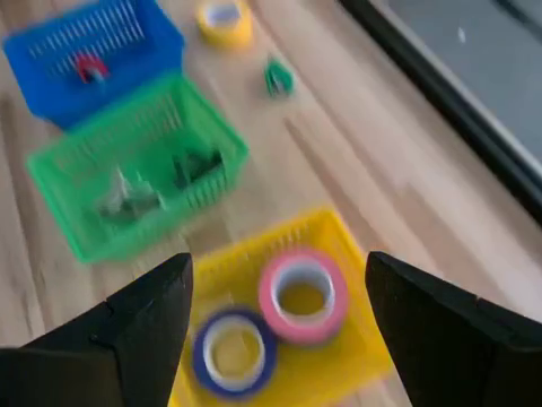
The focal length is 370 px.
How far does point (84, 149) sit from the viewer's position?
311 mm

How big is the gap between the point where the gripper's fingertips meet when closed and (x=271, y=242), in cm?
15.7

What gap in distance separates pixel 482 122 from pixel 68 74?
431 mm

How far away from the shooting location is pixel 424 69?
379 mm

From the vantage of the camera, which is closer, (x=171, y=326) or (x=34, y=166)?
(x=171, y=326)

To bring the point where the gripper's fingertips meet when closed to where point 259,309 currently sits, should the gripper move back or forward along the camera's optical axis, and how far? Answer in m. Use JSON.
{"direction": "forward", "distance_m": 0.181}

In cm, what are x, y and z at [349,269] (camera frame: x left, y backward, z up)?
(-5.6, -26.5, -4.7)

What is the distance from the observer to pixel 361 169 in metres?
0.346

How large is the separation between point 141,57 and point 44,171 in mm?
188

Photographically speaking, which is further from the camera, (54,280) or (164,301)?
(54,280)

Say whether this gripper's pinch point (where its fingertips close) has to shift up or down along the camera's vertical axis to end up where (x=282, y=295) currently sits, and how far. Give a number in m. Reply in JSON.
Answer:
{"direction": "down", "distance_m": 0.054}

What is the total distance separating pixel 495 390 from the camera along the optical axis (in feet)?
0.200

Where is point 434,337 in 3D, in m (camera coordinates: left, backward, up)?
(-0.033, -0.076, -0.027)

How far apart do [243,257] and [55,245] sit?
0.593 feet

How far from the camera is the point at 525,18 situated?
156.3 centimetres

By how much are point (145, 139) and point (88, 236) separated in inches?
4.30

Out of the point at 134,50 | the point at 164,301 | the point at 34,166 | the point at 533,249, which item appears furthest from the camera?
the point at 134,50

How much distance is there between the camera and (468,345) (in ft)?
0.218

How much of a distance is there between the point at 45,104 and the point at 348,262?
1.043 ft

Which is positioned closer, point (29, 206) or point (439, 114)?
point (29, 206)

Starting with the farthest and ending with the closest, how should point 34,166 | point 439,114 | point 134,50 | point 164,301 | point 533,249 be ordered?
point 134,50 > point 439,114 > point 533,249 > point 34,166 > point 164,301

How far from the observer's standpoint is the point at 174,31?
1.139 feet

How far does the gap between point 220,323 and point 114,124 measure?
195mm

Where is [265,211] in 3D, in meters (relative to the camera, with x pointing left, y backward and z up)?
(0.005, -0.328, -0.008)

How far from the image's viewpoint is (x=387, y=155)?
0.352 metres

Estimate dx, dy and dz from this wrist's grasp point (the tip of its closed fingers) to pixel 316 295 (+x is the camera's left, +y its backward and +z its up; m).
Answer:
(-0.032, -0.182, -0.054)

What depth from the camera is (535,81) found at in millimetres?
1435
